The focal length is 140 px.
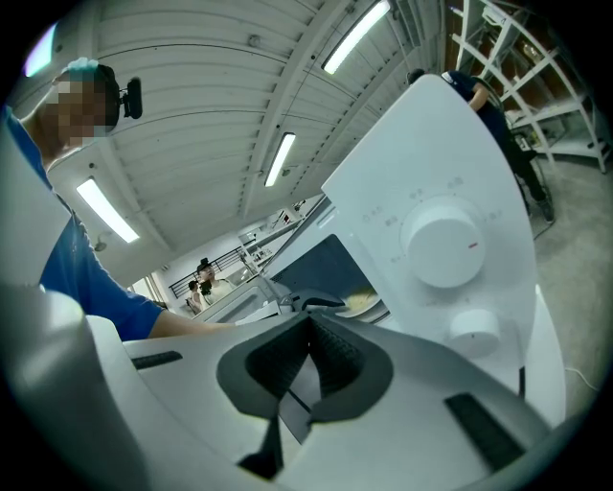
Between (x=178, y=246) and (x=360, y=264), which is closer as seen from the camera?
(x=360, y=264)

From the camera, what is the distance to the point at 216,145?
1.48 meters

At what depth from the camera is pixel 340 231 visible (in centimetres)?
14.1

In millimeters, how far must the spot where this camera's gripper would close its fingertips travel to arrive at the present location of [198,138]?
2107

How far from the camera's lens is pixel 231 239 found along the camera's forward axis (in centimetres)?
378.6

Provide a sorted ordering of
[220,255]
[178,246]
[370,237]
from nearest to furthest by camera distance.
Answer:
[370,237] < [178,246] < [220,255]

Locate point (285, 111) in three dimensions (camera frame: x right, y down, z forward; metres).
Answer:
(-0.311, -1.867, 1.628)

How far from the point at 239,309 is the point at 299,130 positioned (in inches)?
110.05

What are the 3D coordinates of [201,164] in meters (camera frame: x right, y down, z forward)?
(-1.443, -1.068, 1.564)

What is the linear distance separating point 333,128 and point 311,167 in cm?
109.5

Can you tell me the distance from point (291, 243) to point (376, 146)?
0.17 metres

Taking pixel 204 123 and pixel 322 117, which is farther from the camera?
pixel 322 117

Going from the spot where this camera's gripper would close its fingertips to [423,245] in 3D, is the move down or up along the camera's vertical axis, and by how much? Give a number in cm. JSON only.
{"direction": "up", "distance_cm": 5.2}

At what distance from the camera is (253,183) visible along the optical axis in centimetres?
247.8

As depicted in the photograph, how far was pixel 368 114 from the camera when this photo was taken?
245.1cm

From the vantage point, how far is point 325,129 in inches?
98.10

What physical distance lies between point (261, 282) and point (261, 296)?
0.120ft

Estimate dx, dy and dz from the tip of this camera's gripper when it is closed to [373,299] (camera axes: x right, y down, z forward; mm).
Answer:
(135, 58, 153)

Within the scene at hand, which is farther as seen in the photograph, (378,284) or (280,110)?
(280,110)

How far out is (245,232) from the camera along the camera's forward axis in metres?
3.51

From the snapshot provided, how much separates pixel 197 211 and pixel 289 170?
1891mm

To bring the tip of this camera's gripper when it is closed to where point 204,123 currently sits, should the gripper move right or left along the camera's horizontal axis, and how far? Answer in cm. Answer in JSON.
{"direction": "left", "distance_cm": 112.9}

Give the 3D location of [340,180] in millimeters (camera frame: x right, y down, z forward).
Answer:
(20, -38, 83)

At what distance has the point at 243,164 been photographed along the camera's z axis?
2126mm

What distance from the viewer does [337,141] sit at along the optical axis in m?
2.85

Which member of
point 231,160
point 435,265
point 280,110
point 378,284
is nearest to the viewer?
point 435,265
